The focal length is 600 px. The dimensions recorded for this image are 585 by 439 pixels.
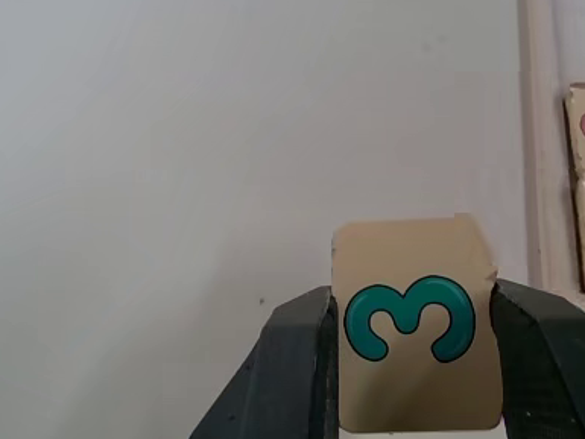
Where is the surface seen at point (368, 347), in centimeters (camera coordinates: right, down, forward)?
(1.2, 2.0, 9.3)

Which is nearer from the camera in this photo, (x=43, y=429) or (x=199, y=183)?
(x=43, y=429)

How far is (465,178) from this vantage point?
0.535 feet

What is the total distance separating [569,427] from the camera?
0.062 meters

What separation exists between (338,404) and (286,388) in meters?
0.021

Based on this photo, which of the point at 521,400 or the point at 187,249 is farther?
the point at 187,249

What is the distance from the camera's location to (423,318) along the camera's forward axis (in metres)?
0.093

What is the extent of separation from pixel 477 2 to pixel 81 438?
180 millimetres

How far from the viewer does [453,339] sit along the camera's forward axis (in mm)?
92

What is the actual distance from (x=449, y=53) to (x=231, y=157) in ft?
0.259

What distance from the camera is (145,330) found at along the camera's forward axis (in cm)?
14.4

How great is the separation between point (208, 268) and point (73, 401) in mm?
43

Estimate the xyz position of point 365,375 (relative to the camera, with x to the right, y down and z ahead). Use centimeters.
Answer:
(1.1, 2.5, 9.3)

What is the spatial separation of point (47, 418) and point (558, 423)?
0.110 meters

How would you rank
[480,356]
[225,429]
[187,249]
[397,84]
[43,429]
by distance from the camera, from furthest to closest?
1. [397,84]
2. [187,249]
3. [43,429]
4. [480,356]
5. [225,429]

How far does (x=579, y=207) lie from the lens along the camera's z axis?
149 mm

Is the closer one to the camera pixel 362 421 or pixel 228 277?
pixel 362 421

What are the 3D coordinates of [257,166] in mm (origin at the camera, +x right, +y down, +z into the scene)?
(-9, -15, 170)

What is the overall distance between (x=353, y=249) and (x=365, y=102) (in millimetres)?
90

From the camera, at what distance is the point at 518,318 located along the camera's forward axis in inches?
3.23

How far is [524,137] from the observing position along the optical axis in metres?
0.170

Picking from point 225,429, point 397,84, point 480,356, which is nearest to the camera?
point 225,429

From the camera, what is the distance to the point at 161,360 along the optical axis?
14.0cm
